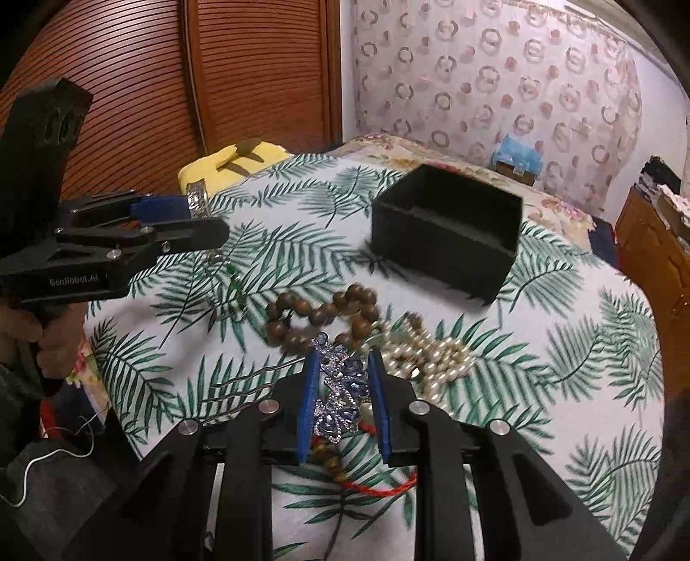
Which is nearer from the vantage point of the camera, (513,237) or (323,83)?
(513,237)

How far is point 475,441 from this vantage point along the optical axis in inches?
2.54

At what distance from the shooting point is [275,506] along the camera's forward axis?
0.113 metres

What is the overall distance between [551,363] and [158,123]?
104.2 centimetres

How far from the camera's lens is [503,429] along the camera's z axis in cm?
6.2

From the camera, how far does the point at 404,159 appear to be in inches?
45.22

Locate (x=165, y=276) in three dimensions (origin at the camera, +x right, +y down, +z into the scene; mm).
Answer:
(-200, -17, 249)

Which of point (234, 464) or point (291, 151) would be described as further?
point (291, 151)

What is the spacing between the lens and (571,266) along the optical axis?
9.43 inches

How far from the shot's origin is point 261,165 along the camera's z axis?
659mm

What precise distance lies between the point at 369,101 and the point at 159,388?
2.395 m

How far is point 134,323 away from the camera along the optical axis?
0.206 m

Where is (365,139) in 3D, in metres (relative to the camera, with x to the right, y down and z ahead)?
(0.115, -0.819, 1.266)

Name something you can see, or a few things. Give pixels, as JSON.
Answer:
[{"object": "slatted wooden wardrobe", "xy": [142, 86]}]

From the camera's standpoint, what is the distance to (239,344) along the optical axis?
193mm

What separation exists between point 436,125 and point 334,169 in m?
1.843

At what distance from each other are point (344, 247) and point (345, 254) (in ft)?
0.040

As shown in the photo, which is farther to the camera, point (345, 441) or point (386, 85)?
point (386, 85)
